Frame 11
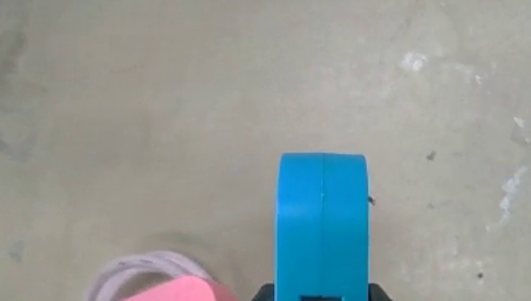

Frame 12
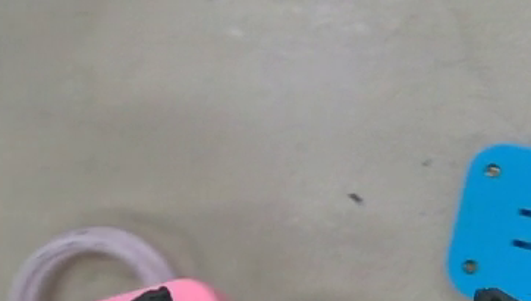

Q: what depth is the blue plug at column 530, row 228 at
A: 24.0 centimeters
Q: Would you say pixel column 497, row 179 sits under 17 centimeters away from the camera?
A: no
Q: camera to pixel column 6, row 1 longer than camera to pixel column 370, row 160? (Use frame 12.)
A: yes
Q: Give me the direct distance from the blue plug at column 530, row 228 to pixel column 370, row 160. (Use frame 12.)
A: 7.7 centimeters
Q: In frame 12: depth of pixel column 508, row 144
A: 24.9 centimeters
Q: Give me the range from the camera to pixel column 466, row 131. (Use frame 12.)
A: 27.2 centimeters
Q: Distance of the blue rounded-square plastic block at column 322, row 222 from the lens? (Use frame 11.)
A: 11.0 centimeters
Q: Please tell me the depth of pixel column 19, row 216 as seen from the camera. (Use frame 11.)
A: 45.1 centimeters
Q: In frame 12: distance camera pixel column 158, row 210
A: 32.5 centimeters
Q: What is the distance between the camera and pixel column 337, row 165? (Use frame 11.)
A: 11.9 centimeters
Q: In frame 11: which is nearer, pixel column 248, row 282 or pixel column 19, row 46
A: pixel column 248, row 282
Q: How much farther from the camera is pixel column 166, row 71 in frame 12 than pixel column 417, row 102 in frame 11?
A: 4.6 centimeters
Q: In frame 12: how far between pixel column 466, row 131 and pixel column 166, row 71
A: 15.5 centimeters
